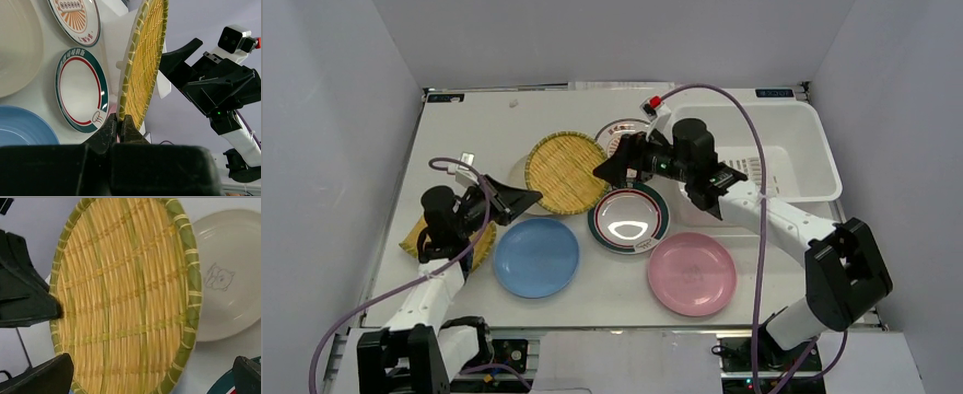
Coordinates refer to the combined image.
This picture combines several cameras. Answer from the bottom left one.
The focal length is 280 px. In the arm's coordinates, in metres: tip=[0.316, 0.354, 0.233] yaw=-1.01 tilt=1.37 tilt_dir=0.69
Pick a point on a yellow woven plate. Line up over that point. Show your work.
Yellow woven plate: at (124, 290)
Going straight down, the gripper lands at: (165, 369)
Gap right in the picture ≈ -0.032 m
Gap up in the picture ≈ 0.062 m
Picture right, in the arm's axes = (cos(yaw), sin(yaw)) = (cos(-1.01), sin(-1.01)) = (0.532, -0.847)
Picture up, in the arm's axes = (-sin(yaw), cos(yaw)) = (0.847, 0.532)
Move = gap right × picture right + gap up × picture up = -0.032 × (0.532, -0.847) + 0.062 × (0.847, 0.532) = (0.035, 0.060) m
Goal = tip + move = (0.316, 0.354) + (0.035, 0.060) = (0.351, 0.414) m
Length of the move = √(0.035² + 0.060²) = 0.069 m
Lined up before the move (within 0.02 m)? 0.069 ≥ 0.02, so no
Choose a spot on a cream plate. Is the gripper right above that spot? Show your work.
Cream plate: at (244, 273)
Going straight down, the gripper lands at: (165, 369)
Gap right in the picture ≈ 0.005 m
Gap up in the picture ≈ 0.183 m
Picture right, in the arm's axes = (cos(yaw), sin(yaw)) = (cos(-1.01), sin(-1.01)) = (0.532, -0.847)
Picture up, in the arm's axes = (-sin(yaw), cos(yaw)) = (0.847, 0.532)
Move = gap right × picture right + gap up × picture up = 0.005 × (0.532, -0.847) + 0.183 × (0.847, 0.532) = (0.158, 0.093) m
Goal = tip + move = (0.316, 0.354) + (0.158, 0.093) = (0.474, 0.447) m
Length of the move = √(0.158² + 0.093²) = 0.183 m
Lined up (within 0.02 m)? 0.183 ≥ 0.02, so no
